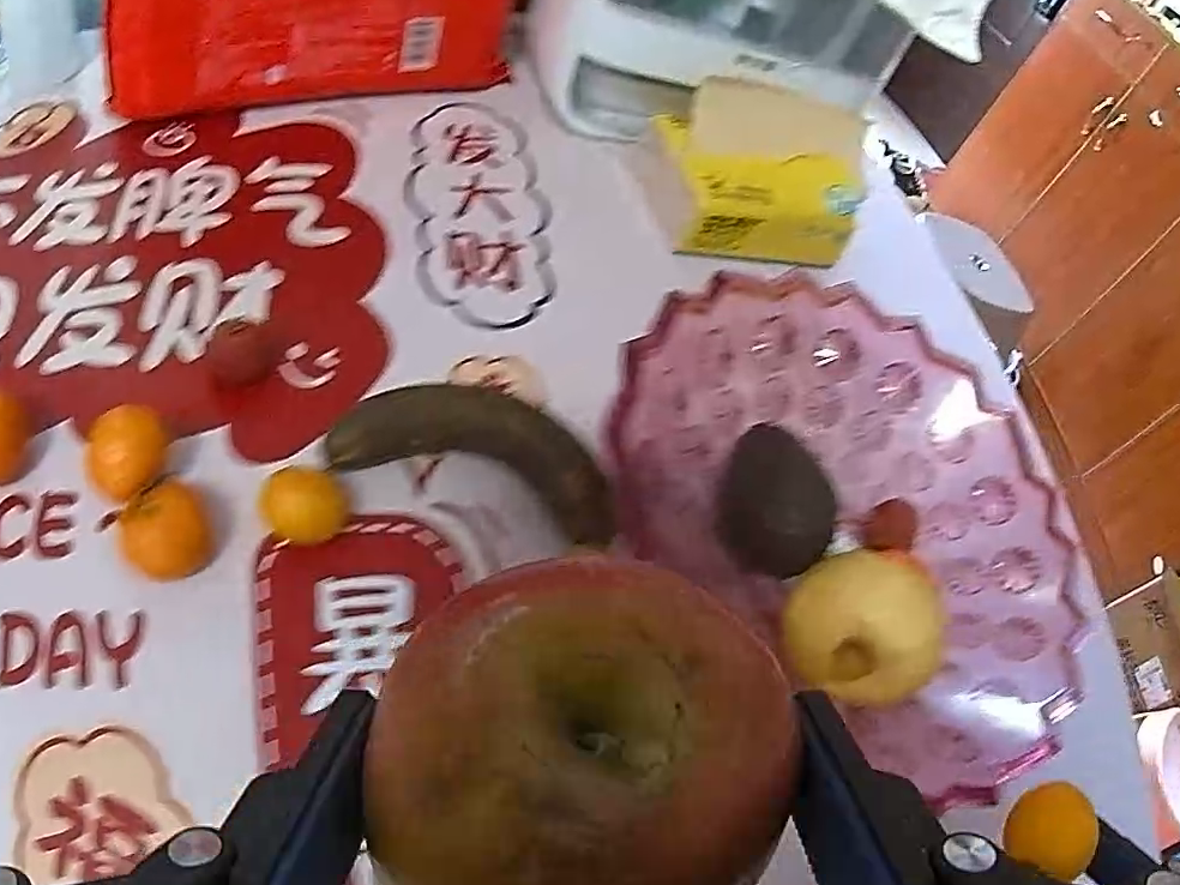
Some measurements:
13 cm wide hole, the dark avocado pass or not
Yes or no?
Yes
Give me the direct distance from the yellow tissue box near [720, 204] to the apple near [579, 762]. I need it in centimetres. A rough figure will do.
41 cm
